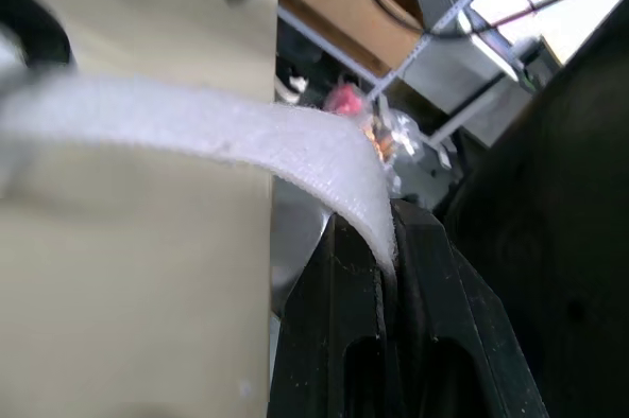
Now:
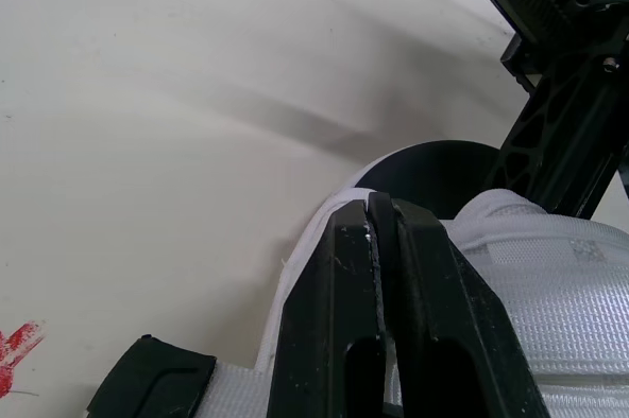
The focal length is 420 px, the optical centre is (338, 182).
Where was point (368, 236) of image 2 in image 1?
on the gripper
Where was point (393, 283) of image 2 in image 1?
on the gripper
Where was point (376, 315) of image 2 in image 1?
on the gripper
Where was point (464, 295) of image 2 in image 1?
on the gripper
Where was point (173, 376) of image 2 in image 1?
on the gripper
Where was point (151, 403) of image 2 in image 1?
on the gripper
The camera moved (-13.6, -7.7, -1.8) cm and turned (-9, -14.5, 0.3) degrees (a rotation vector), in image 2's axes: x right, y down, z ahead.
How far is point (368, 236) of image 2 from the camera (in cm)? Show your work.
Same point in image 1: it moves with the camera, so can't triangulate
Depth: about 7.5 cm
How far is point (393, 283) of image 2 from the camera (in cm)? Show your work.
Same point in image 1: it moves with the camera, so can't triangulate
Depth: about 7.3 cm
